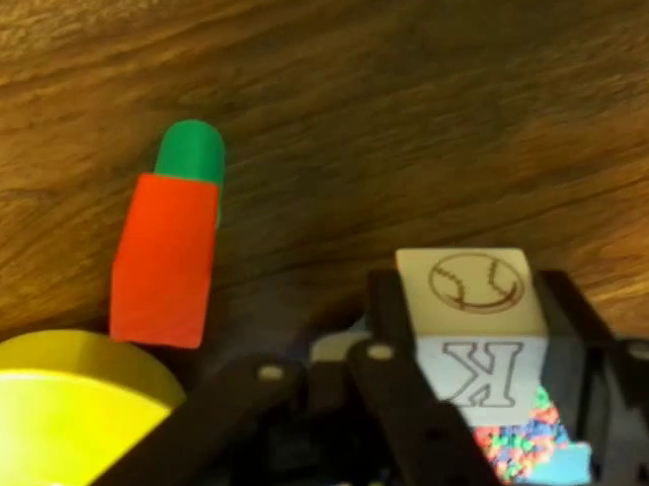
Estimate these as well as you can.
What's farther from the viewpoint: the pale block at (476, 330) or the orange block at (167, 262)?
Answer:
the orange block
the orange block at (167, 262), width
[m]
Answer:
0.030 m
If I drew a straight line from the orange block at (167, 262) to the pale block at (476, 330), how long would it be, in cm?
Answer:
11.2 cm
